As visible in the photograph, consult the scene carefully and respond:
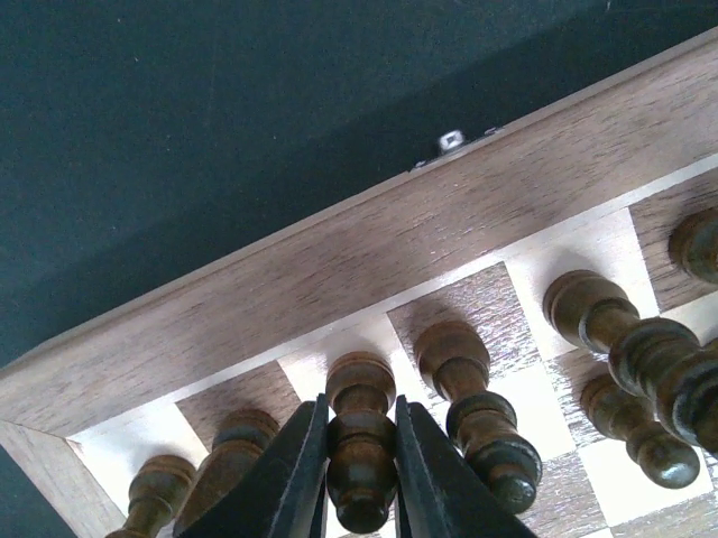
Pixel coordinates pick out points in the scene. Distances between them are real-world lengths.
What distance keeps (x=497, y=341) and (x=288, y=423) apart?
0.189 ft

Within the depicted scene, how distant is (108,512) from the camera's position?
126mm

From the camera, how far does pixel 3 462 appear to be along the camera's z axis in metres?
0.15

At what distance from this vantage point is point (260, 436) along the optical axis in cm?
10.7

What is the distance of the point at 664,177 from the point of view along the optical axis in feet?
0.32

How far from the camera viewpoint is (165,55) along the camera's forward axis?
0.11 m

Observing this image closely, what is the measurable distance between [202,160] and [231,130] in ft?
0.04

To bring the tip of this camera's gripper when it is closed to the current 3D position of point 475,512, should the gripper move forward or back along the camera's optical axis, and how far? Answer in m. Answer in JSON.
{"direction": "back", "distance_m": 0.044}

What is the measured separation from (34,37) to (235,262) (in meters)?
0.08

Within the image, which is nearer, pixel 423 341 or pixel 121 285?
pixel 423 341

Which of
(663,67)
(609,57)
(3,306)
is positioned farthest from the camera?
(3,306)

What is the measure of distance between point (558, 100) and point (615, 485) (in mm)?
108

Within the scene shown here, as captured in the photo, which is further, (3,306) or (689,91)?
(3,306)

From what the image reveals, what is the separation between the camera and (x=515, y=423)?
80mm

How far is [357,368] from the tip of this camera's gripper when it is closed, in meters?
0.01

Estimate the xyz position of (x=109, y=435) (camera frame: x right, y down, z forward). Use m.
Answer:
(-0.068, 0.045, 0.118)

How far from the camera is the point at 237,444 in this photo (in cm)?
10.2

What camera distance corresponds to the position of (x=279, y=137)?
0.12 meters

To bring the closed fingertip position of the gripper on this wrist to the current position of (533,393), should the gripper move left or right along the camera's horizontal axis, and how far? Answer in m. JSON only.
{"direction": "right", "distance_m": 0.044}

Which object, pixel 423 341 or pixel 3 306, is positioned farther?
pixel 3 306

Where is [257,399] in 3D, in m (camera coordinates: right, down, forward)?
(-0.027, 0.033, 0.115)

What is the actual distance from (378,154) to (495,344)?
5.9 centimetres

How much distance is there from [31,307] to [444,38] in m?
0.14

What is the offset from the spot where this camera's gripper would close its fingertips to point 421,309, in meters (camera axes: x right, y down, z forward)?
(0.014, -0.024, 0.012)

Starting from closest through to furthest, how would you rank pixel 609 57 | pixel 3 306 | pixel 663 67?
pixel 663 67 → pixel 609 57 → pixel 3 306

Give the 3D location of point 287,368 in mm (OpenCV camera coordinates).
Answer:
(-19, 25, 112)

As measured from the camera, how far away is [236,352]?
0.11 m
